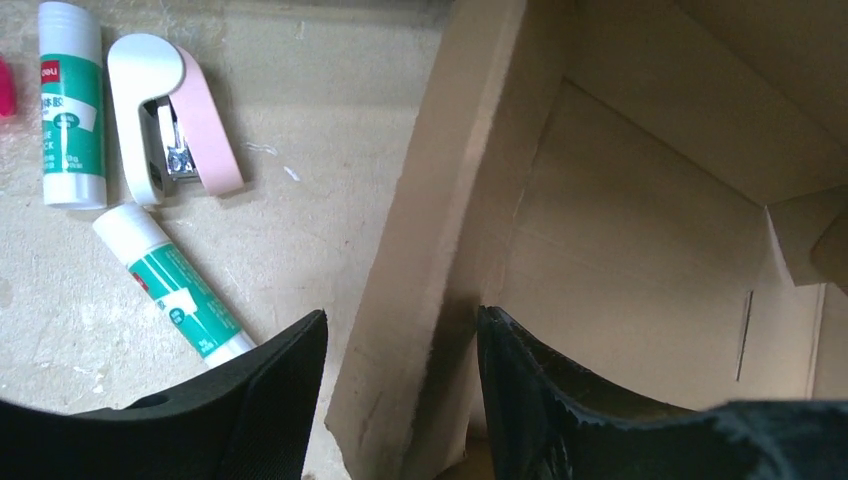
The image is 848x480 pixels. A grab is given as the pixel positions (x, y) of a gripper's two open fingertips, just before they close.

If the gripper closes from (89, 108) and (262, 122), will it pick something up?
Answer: Yes

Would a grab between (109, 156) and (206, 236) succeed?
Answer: No

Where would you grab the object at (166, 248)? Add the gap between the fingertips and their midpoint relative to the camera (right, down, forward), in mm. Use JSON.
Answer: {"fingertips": [[92, 177], [283, 158]], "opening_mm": 77, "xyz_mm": [-105, -33, 190]}

